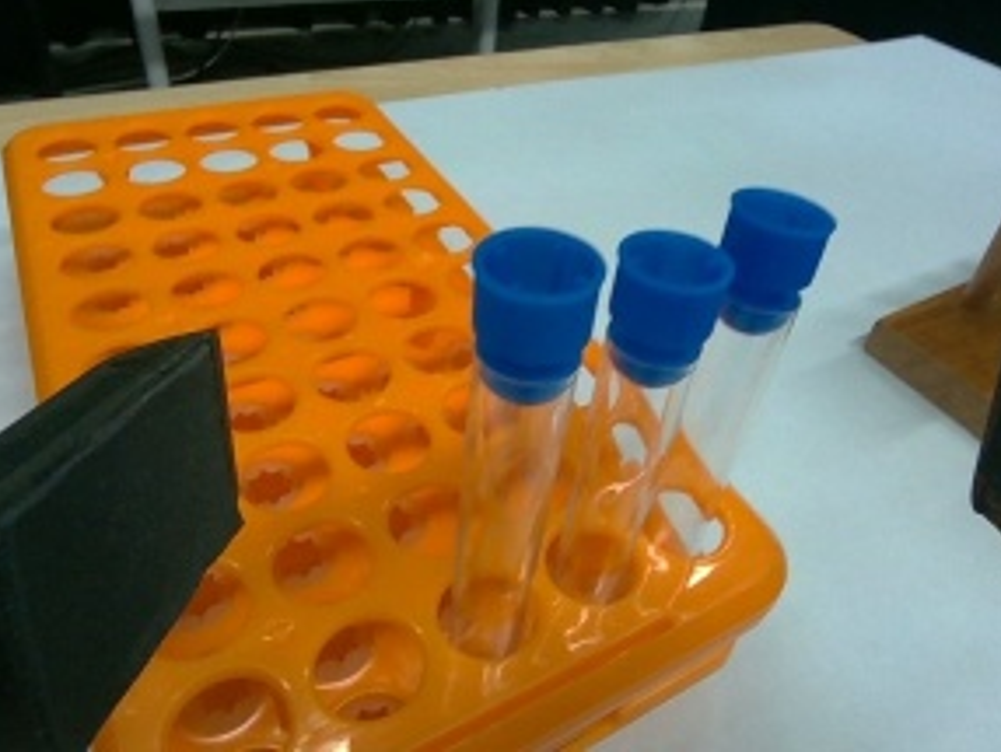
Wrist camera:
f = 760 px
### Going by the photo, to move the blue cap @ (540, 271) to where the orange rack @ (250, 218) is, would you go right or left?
Left.

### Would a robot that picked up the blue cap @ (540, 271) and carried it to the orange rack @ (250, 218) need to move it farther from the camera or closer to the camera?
Farther.

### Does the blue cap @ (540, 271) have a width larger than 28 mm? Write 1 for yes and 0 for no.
0

